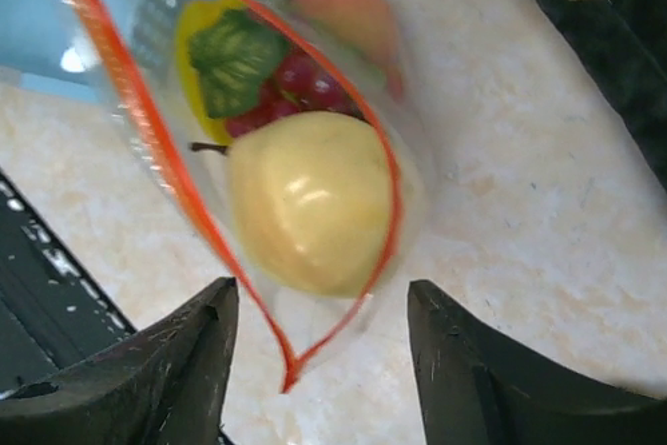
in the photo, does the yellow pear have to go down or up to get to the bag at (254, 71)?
up
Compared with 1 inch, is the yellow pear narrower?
no
